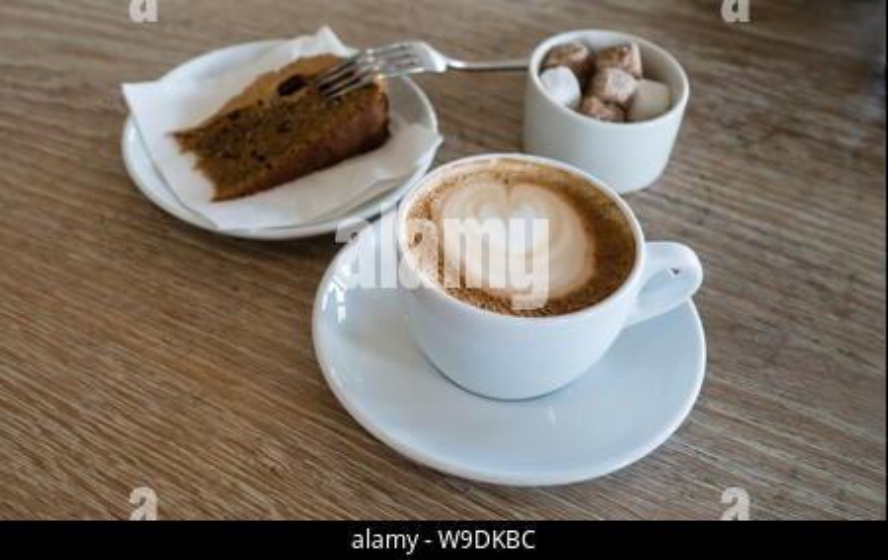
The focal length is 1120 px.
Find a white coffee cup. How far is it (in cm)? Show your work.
Pixel: (535, 340)
Edges: (413, 332), (701, 280)
Apparent size = √((701 − 413)² + (332 − 280)²) = 293 px
True size ≈ 11.0 cm
Depth = focal length × true size ÷ apparent size = 1120 × 11.0 ÷ 293 = 42.0 cm
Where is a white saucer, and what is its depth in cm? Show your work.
Pixel: (502, 428)
Edges: (320, 365), (683, 417)
Apparent size = √((683 − 320)² + (417 − 365)²) = 367 px
True size ≈ 14.2 cm
Depth = focal length × true size ÷ apparent size = 1120 × 14.2 ÷ 367 = 43.3 cm
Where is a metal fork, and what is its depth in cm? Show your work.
Pixel: (397, 66)
Edges: (316, 73), (525, 60)
Apparent size = √((525 − 316)² + (73 − 60)²) = 209 px
True size ≈ 10.7 cm
Depth = focal length × true size ÷ apparent size = 1120 × 10.7 ÷ 209 = 57.3 cm
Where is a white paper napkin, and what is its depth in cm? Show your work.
Pixel: (289, 198)
Edges: (135, 119), (411, 174)
Apparent size = √((411 − 135)² + (174 − 119)²) = 281 px
True size ≈ 13.7 cm
Depth = focal length × true size ÷ apparent size = 1120 × 13.7 ÷ 281 = 54.6 cm
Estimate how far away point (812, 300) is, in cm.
50.8
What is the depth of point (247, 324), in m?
0.47
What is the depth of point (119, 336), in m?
0.46
